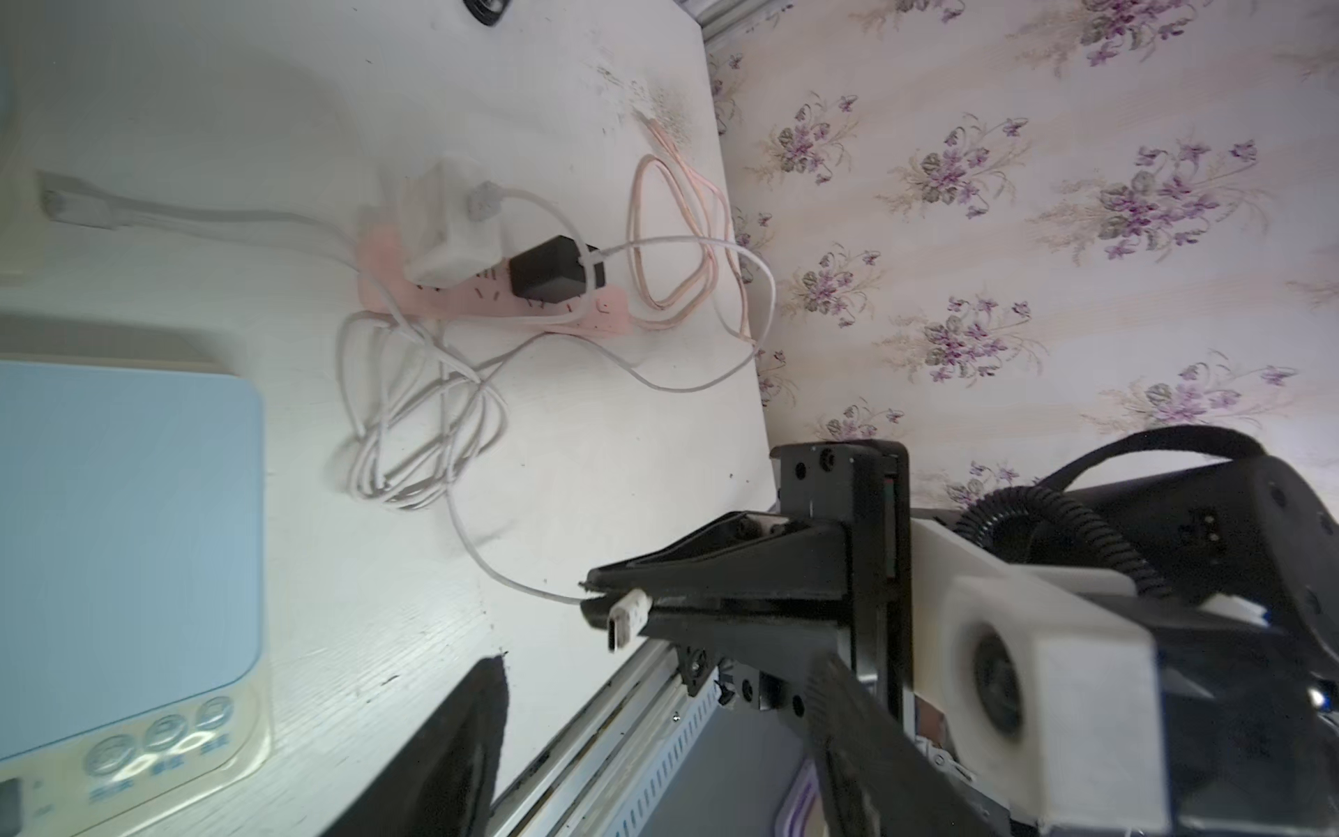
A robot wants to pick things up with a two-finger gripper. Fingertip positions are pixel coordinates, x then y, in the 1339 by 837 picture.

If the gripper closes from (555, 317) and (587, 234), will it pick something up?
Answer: Yes

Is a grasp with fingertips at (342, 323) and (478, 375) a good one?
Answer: No

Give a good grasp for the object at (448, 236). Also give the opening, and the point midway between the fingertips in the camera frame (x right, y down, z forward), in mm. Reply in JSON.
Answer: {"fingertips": [[529, 246], [612, 275]], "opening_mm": 80, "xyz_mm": [-62, -101, 336]}

